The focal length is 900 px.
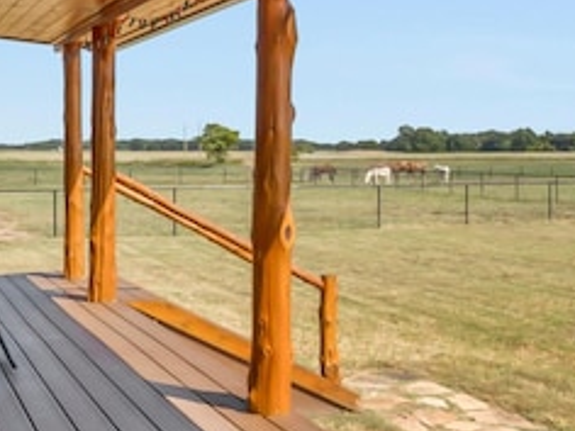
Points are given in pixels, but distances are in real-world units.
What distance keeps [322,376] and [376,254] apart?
22.2 feet

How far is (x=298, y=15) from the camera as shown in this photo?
12.1ft

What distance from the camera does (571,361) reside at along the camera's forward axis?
18.4 feet

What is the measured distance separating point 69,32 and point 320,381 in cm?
380

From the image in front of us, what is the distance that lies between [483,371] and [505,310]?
78.3 inches

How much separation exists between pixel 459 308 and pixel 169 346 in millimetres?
3303

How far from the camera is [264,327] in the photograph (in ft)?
12.3

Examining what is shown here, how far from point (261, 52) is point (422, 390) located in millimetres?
2320

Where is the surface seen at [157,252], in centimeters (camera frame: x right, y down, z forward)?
(-168, 47, 1216)

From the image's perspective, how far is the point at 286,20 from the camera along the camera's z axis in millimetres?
3613

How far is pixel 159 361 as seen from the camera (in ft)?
15.1

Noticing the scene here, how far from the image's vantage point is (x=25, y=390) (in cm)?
403

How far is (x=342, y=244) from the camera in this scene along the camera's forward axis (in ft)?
41.2

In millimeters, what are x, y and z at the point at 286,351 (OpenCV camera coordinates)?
(5, 558, 3763)

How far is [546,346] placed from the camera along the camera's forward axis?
19.7 feet

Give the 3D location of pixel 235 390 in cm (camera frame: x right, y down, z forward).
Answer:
(-22, 77, 408)

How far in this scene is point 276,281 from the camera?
3.72m

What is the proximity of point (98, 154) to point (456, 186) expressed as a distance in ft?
69.0
